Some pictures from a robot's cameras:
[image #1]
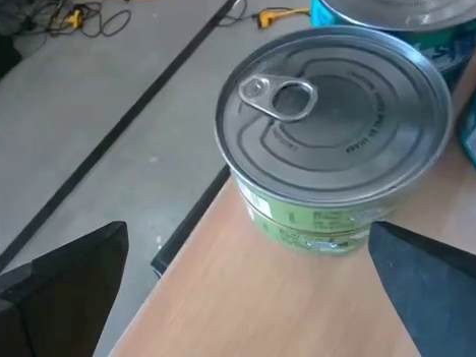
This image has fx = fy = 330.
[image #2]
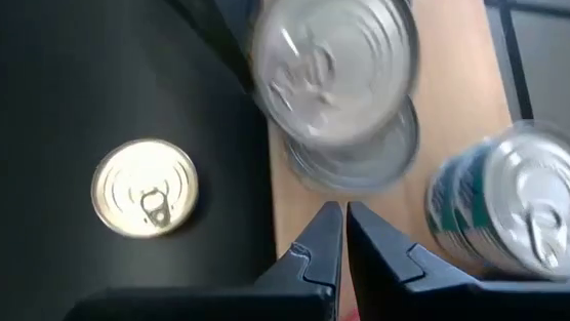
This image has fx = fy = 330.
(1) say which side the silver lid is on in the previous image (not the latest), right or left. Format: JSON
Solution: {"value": "right"}
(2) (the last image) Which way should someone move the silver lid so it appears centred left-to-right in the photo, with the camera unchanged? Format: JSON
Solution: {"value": "right"}
